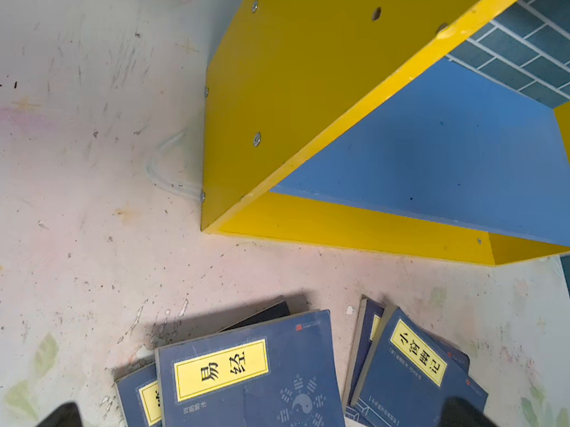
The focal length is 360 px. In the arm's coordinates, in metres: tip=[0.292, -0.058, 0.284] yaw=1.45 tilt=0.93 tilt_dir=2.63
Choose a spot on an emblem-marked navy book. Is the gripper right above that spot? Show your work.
Emblem-marked navy book: at (250, 385)
Going straight down, the gripper lands at: (109, 376)
Gap right in the picture: about 0.124 m
Gap up in the picture: about -0.010 m
Picture right, in the arm's axes = (cos(yaw), sin(yaw)) = (cos(1.45), sin(1.45)) = (0.121, 0.993)
Picture up, in the arm's axes = (-sin(yaw), cos(yaw)) = (-0.993, 0.121)
Move = gap right * picture right + gap up * picture up = 0.124 * (0.121, 0.993) + (-0.010) * (-0.993, 0.121) = (0.025, 0.122) m
Goal = tip + move = (0.292, -0.058) + (0.025, 0.122) = (0.317, 0.064) m
Length of the move = sqrt(0.025^2 + 0.122^2) = 0.125 m
Lined up (within 0.02 m)? 0.125 >= 0.02, so no
